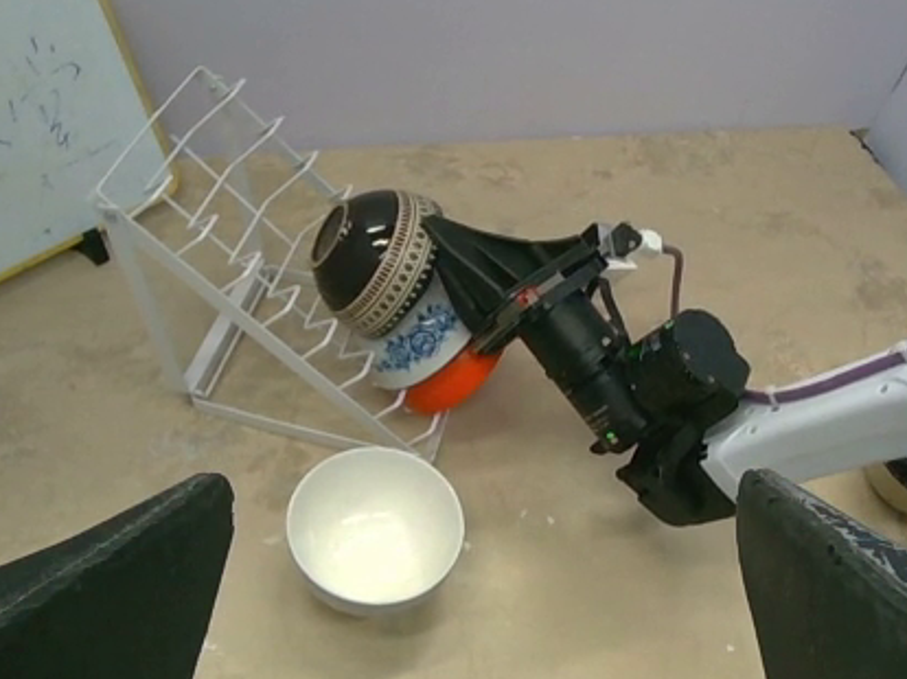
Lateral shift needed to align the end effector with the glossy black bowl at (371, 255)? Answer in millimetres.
95 millimetres left
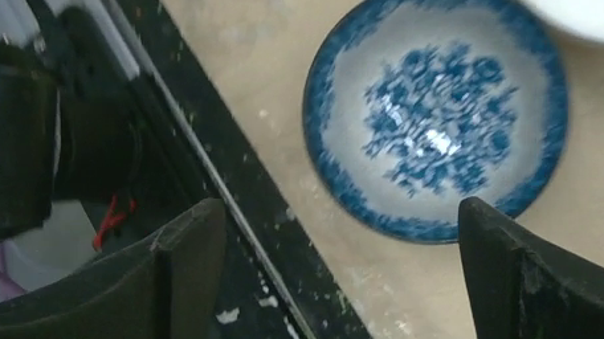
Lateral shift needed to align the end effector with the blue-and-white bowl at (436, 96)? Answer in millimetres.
50 millimetres right
